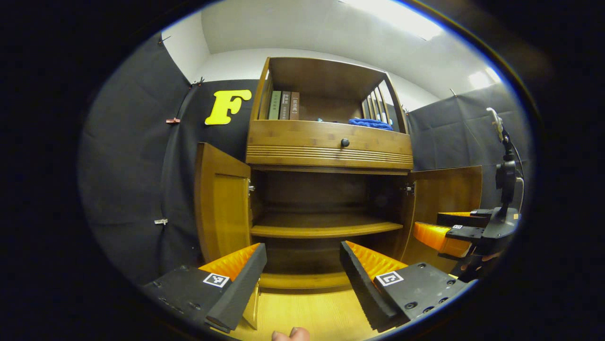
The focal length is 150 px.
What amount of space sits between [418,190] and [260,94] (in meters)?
0.68

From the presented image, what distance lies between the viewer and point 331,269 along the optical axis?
56.5 centimetres

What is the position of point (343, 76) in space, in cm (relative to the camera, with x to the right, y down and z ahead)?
(22.3, -57.3, 61.3)

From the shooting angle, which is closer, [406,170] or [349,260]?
[349,260]

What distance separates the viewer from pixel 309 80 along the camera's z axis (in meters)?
0.68

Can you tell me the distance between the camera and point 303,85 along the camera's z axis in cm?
72.9

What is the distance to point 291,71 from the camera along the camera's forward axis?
0.60 meters

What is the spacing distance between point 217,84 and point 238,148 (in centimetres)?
66.3

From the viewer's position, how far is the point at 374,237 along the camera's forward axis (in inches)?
25.19

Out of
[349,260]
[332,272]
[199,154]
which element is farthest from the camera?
[332,272]

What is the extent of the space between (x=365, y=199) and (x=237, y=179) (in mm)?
705

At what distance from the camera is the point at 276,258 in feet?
2.19

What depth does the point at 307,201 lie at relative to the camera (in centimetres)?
76.1

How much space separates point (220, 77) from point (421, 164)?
191.6 centimetres

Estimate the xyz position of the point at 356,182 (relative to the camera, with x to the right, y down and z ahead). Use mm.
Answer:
(304, 53, 788)

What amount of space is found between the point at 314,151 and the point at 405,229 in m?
0.45

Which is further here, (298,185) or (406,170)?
(298,185)

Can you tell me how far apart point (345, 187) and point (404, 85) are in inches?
81.37

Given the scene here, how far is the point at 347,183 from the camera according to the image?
2.575ft

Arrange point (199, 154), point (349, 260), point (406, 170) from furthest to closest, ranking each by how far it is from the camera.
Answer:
point (406, 170) > point (199, 154) > point (349, 260)

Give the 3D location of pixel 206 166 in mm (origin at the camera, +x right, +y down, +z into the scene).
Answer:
(-106, -9, 145)

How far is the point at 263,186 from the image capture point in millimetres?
665

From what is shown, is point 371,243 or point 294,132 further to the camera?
point 371,243
